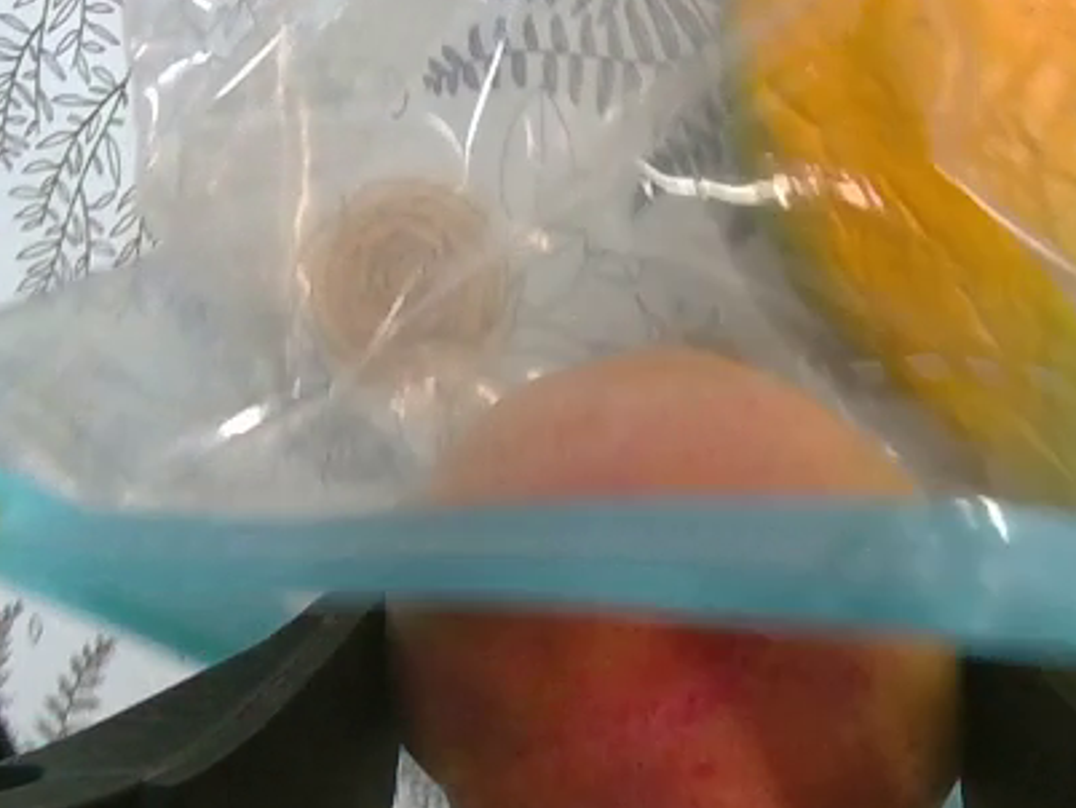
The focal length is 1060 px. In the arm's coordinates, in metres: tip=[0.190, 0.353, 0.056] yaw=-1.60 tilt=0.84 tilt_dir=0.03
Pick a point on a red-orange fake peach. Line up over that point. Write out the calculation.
Red-orange fake peach: pixel (675, 737)
Going straight down, the gripper lands at: (689, 588)
Offset right in the image ≈ 0.002 m
Offset up in the image ≈ -0.008 m
Image right, in the arm's axes = (cos(yaw), sin(yaw)) = (cos(-1.60), sin(-1.60)) = (-0.029, -1.000)
Image up, in the arm's axes = (-sin(yaw), cos(yaw)) = (1.000, -0.029)
Move = offset right × image right + offset up × image up = 0.002 × (-0.029, -1.000) + (-0.008) × (1.000, -0.029) = (-0.008, -0.002) m
New position = tip + move = (0.190, 0.353) + (-0.008, -0.002) = (0.182, 0.351) m
Length of the move = √((-0.008)² + (-0.002)²) = 0.008 m
Already lined up (within 0.02 m)? 0.008 < 0.02, so yes
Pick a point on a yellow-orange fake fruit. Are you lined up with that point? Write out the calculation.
Yellow-orange fake fruit: pixel (994, 226)
Going straight down, the gripper lands at: (689, 588)
Offset right in the image ≈ 0.042 m
Offset up in the image ≈ 0.050 m
Image right, in the arm's axes = (cos(yaw), sin(yaw)) = (cos(-1.60), sin(-1.60)) = (-0.029, -1.000)
Image up, in the arm's axes = (-sin(yaw), cos(yaw)) = (1.000, -0.029)
Move = offset right × image right + offset up × image up = 0.042 × (-0.029, -1.000) + 0.050 × (1.000, -0.029) = (0.049, -0.043) m
New position = tip + move = (0.190, 0.353) + (0.049, -0.043) = (0.239, 0.310) m
Length of the move = √(0.049² + (-0.043)²) = 0.065 m
Lined up (within 0.02 m)? 0.065 ≥ 0.02, so no
